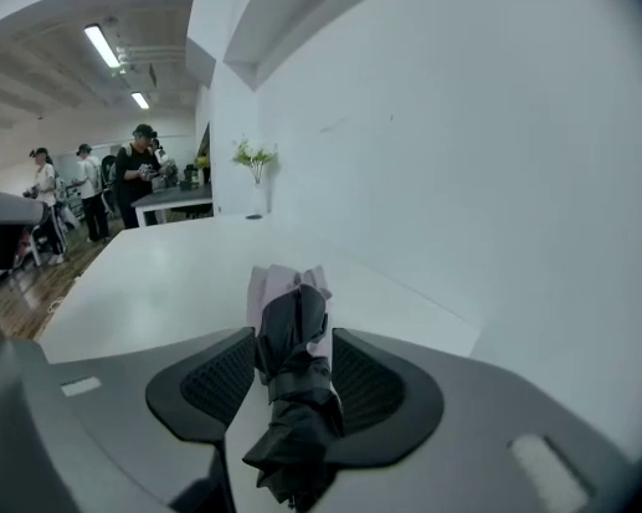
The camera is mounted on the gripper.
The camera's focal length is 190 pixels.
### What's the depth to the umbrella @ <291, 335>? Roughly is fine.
14 centimetres.

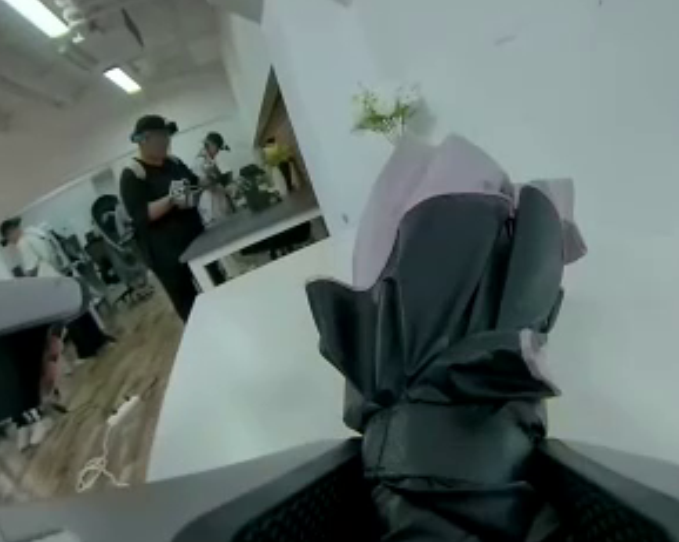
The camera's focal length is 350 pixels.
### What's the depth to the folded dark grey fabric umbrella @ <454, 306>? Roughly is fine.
9 centimetres.

